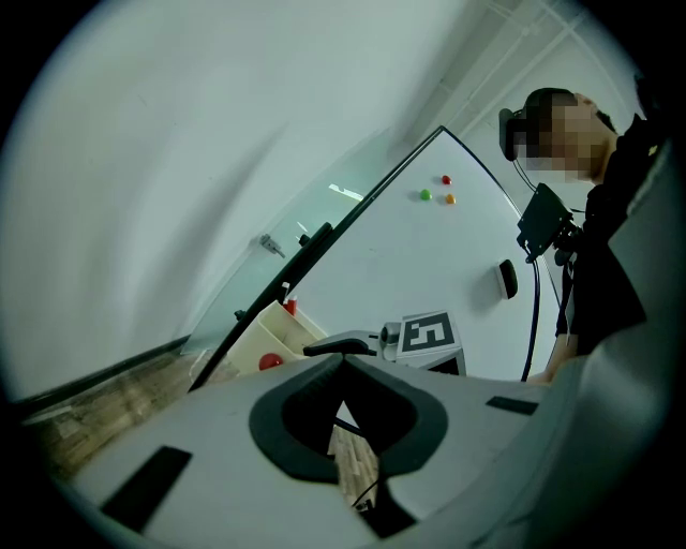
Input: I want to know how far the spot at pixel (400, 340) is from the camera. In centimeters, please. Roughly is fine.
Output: 16 cm from the camera.
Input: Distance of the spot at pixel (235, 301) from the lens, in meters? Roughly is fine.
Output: 1.01 m.
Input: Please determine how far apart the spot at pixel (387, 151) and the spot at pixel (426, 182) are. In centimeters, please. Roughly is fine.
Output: My estimate is 163 cm.
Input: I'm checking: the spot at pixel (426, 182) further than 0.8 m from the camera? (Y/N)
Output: N
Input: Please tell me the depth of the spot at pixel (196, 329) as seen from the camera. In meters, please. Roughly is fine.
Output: 0.87 m, roughly.
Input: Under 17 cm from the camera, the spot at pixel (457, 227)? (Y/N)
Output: N
